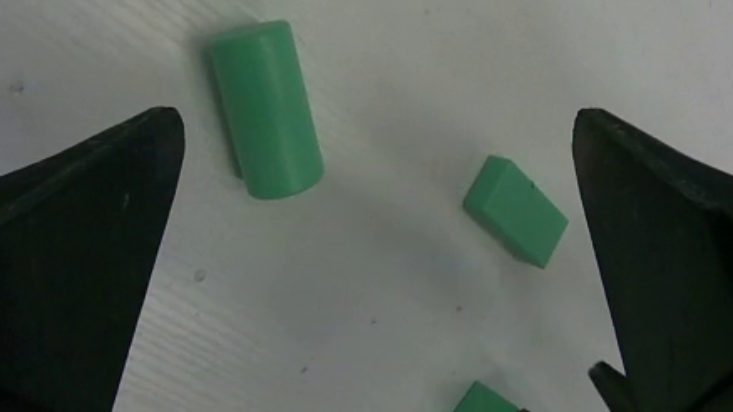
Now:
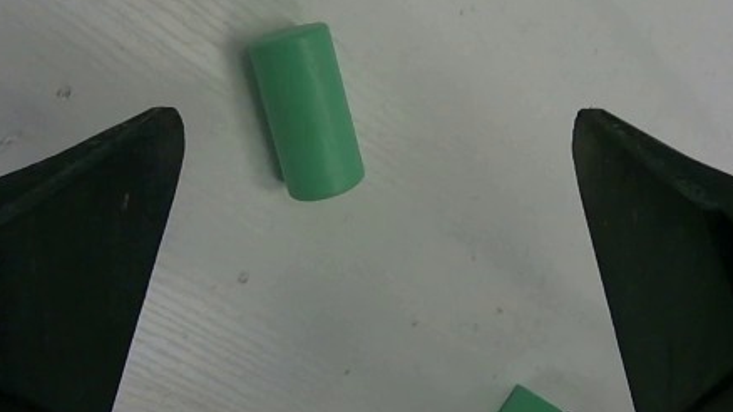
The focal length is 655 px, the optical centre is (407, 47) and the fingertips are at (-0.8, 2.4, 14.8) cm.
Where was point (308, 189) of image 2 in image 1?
[267, 187]
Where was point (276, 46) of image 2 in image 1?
[238, 43]
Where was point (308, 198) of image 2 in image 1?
[267, 197]
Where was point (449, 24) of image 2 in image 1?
[413, 23]
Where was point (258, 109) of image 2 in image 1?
[219, 107]
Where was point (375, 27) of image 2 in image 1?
[339, 25]
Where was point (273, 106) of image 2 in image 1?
[232, 104]
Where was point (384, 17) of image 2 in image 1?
[348, 15]
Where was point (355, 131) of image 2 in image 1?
[315, 130]
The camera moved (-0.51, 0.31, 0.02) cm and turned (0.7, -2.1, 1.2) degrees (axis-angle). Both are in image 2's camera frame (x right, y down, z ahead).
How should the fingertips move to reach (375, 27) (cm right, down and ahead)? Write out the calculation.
Same point in image 1: (339, 25)
Lens distortion: small
With the camera's turn undone = (339, 25) rotated by (-0.7, 2.1, -1.2) degrees = (363, 34)
Disparity in x = 363 − 375 = -12 px
Pixels from centre = 363 − 407 = -44 px
Depth = (focal length × move right − pixels from centre × move ahead) ÷ disparity = (655 × (-0.51) − (-44) × 0.02) ÷ (-12) = (-334.05 − (-0.88)) ÷ (-12) = -333.17 ÷ (-12) = 27.8 cm
Right of the camera = (x − centre x) × depth ÷ focal length = (375 − 407) × 27.8 ÷ 655 = -1.4 cm
Down from the camera = (y − centre y) × depth ÷ focal length = (27 − 47) × 27.8 ÷ 655 = -0.8 cm
From the fingertips = (right, down, depth) − fingertips = (-1.4, -0.8, 27.8) − (-0.8, 2.4, 14.8) = (-0.6, -3.2, 13.0) cm
Would the fingertips close on that exact spot? no
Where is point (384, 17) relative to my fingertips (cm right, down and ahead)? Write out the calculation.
Same point in image 1: (348, 15)
Lens distortion: small
With the camera's turn undone = (348, 15) rotated by (-0.7, 2.1, -1.2) degrees = (372, 24)
Disparity in x = 372 − 384 = -12 px
Pixels from centre = 372 − 407 = -35 px
Depth = (focal length × move right − pixels from centre × move ahead) ÷ disparity = (655 × (-0.51) − (-35) × 0.02) ÷ (-12) = (-334.05 − (-0.7)) ÷ (-12) = -333.35 ÷ (-12) = 27.8 cm
Right of the camera = (x − centre x) × depth ÷ focal length = (384 − 407) × 27.8 ÷ 655 = -1.0 cm
Down from the camera = (y − centre y) × depth ÷ focal length = (17 − 47) × 27.8 ÷ 655 = -1.3 cm
From the fingertips = (right, down, depth) − fingertips = (-1.0, -1.3, 27.8) − (-0.8, 2.4, 14.8) = (-0.2, -3.7, 13.0) cm
Would the fingertips close on that exact spot? no
